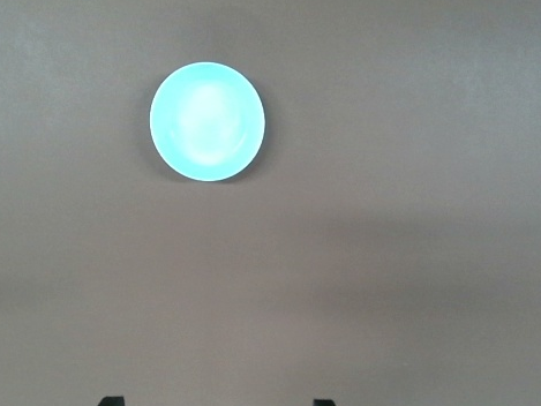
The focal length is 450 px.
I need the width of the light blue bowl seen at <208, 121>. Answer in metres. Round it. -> ~0.12 m
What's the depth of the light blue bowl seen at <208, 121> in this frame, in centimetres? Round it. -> ~50 cm
